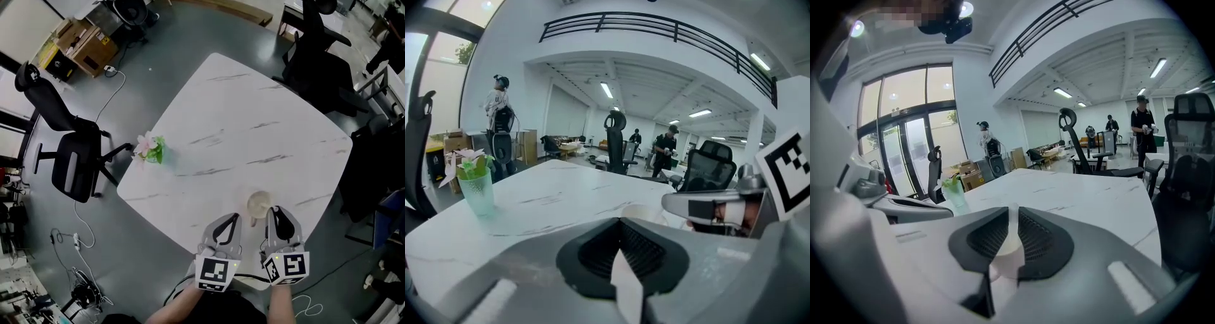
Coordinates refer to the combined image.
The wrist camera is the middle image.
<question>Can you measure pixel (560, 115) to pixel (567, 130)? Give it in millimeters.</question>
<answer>About 823 millimeters.</answer>
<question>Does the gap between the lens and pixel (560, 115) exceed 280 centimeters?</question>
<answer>Yes.</answer>
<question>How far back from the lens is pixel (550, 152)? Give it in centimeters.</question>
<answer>About 304.1 centimeters.</answer>
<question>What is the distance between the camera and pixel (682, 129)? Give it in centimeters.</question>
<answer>About 444.6 centimeters.</answer>
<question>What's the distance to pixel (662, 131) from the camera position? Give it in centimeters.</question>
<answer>About 474.1 centimeters.</answer>
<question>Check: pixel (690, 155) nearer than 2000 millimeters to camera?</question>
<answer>Yes.</answer>
